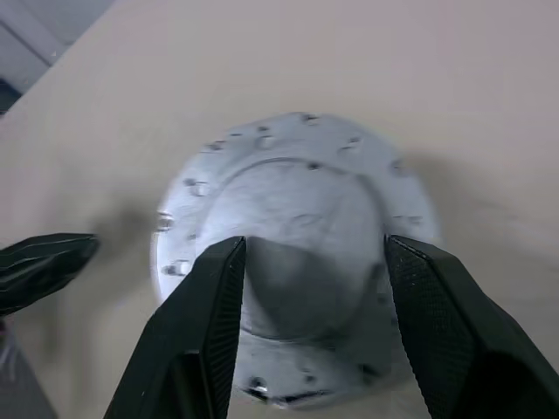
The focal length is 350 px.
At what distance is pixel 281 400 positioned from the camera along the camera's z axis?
8.9cm

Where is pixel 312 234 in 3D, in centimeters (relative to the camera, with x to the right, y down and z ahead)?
(1.0, 0.7, 9.5)

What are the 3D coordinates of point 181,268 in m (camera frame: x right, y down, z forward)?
(-0.031, 0.019, 0.110)

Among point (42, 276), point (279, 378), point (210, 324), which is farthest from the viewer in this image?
point (42, 276)

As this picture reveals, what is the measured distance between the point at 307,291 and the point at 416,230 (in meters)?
0.034

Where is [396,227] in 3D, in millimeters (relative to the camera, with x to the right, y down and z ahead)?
(33, 5, 95)

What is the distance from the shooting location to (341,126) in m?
0.112

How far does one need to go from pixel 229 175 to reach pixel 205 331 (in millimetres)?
61

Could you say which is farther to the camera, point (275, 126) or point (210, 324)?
point (275, 126)

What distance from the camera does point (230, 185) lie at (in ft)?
0.360

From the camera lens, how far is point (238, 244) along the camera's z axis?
90mm

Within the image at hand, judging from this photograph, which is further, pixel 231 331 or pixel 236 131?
pixel 236 131

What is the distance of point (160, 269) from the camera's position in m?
0.113

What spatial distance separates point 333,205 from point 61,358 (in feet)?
0.701

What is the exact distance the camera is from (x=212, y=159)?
0.389ft

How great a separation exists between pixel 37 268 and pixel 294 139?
0.575ft

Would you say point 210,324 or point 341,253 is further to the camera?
point 341,253

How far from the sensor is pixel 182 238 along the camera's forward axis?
0.112 metres

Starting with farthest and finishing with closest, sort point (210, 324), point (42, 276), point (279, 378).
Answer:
point (42, 276)
point (279, 378)
point (210, 324)

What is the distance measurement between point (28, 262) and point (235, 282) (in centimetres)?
17.4

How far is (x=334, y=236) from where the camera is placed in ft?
0.307

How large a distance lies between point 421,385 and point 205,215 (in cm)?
7.4

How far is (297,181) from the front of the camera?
10.2 cm
